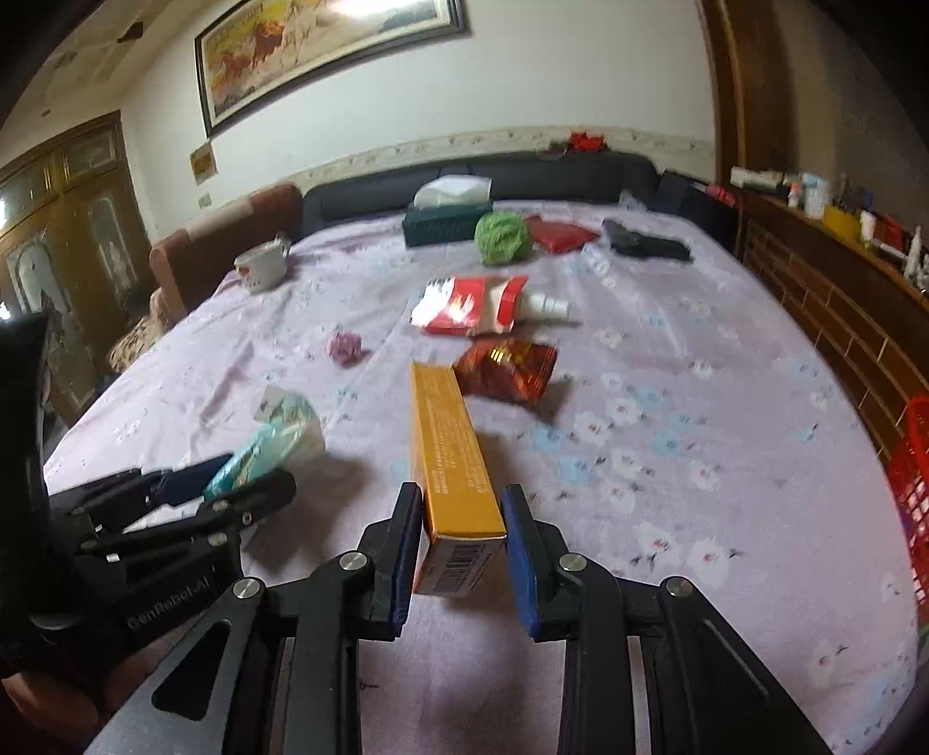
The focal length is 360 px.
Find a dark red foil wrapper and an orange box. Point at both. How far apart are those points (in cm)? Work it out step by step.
Dark red foil wrapper: at (511, 370), depth ≈ 20.4 cm
Orange box: at (465, 531), depth ≈ 9.4 cm
Gap across the image ≈ 6.1 cm
Depth gap = 20.4 − 9.4 = 11.0 cm
Straight-line distance = √(gap across the image² + depth gap²) = √(6.1² + 11.0²) = 12.6 cm
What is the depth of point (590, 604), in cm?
6.2
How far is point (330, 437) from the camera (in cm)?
22.1
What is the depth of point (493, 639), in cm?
11.9
